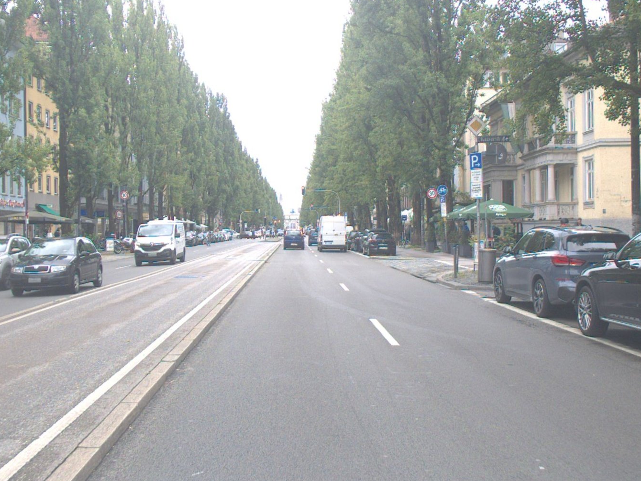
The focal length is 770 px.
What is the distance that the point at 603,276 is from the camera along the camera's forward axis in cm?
1125

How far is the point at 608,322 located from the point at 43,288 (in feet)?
44.7

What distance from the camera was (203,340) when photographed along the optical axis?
1072 cm

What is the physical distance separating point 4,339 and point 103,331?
132 cm

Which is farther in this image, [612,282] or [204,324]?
[204,324]

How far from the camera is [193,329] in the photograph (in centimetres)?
1113

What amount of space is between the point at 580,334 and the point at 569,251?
2.42 m

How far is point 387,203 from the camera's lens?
74.1m

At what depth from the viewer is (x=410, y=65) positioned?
4698 centimetres

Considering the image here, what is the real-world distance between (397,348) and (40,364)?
179 inches

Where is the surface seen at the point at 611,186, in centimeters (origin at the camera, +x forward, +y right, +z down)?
(4098, 1519, -271)

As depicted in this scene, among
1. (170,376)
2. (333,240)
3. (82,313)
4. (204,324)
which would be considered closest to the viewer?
(170,376)

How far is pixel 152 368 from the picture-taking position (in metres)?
8.00

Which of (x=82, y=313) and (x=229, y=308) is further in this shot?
(x=229, y=308)

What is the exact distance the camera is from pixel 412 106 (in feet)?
162

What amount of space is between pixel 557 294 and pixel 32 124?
161 feet

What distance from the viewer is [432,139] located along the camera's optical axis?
50.1m

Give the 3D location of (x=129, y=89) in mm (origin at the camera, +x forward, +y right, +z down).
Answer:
(75060, -18779, -14151)

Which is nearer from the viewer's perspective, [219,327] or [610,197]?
[219,327]

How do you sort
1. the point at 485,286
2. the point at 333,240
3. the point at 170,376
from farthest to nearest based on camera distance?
the point at 333,240
the point at 485,286
the point at 170,376

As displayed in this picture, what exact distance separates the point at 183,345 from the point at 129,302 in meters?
5.75

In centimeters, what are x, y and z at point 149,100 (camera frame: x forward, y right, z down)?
(7589, -1699, -1323)

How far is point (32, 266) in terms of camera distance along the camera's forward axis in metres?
19.2
